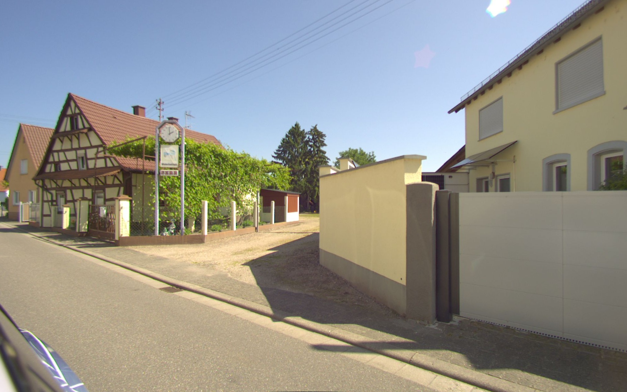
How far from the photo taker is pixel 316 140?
63090mm

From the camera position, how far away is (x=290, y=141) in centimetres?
6145

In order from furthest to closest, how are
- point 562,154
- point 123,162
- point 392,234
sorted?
1. point 123,162
2. point 562,154
3. point 392,234

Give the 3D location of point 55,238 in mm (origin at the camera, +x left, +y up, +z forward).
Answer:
(11147, -1855, 14326)

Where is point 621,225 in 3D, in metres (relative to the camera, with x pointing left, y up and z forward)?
(-2.95, -0.29, 3.08)

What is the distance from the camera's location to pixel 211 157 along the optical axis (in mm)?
15637

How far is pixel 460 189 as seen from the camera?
13.3 ft

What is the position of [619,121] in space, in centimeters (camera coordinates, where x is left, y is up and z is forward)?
(-688, 157, 720)

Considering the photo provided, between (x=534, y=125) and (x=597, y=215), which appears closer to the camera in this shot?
(x=597, y=215)

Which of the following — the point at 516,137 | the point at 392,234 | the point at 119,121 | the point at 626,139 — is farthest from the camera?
the point at 119,121

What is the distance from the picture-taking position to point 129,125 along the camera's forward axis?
20128 mm

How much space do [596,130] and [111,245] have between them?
14.7 m

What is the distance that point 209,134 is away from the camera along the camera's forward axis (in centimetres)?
2823

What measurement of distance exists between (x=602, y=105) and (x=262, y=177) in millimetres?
16076

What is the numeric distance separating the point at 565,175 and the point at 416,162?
865cm

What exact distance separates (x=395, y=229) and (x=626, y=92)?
264 inches

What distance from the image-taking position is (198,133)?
26.9 metres

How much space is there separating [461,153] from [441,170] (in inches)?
127

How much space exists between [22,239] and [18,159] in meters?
20.3

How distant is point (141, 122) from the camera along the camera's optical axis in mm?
21633

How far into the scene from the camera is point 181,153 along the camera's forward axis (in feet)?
44.9

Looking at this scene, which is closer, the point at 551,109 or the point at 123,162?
the point at 551,109
